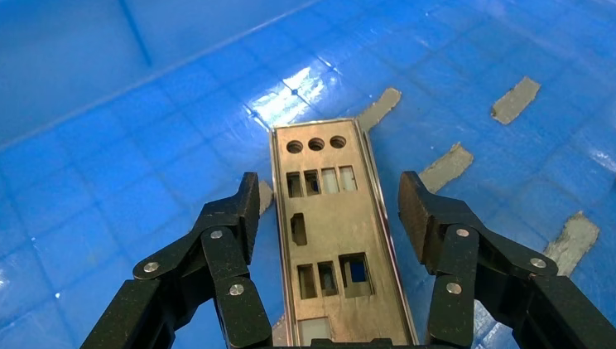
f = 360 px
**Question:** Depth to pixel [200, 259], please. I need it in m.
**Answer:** approximately 0.112 m

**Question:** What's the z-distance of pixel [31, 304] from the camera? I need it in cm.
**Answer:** approximately 15.1 cm

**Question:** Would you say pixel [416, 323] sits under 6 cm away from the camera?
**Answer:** no

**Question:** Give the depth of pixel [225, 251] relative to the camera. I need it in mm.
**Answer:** approximately 106 mm

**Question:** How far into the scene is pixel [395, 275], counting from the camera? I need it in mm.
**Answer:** approximately 149 mm

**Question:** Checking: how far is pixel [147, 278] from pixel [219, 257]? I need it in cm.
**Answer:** approximately 2.0 cm

